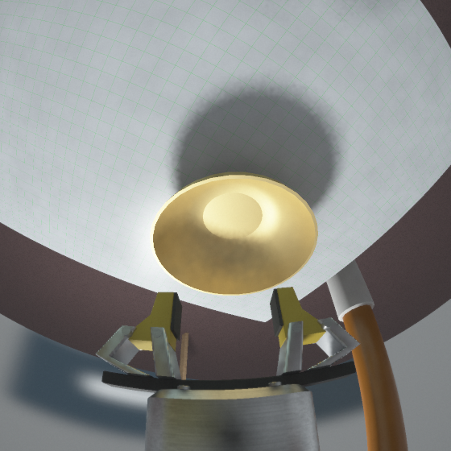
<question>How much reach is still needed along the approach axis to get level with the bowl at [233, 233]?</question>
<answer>The bowl: 146 mm.</answer>
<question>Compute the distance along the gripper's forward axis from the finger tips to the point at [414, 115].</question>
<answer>149 mm or so.</answer>
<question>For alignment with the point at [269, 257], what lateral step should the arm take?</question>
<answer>60 mm to the right to line up with the point at [269, 257].</answer>
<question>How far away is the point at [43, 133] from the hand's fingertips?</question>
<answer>It's 259 mm.</answer>
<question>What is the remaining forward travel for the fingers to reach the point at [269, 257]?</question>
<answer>That'd be 124 mm.</answer>
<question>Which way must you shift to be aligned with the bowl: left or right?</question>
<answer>Easy: right.</answer>
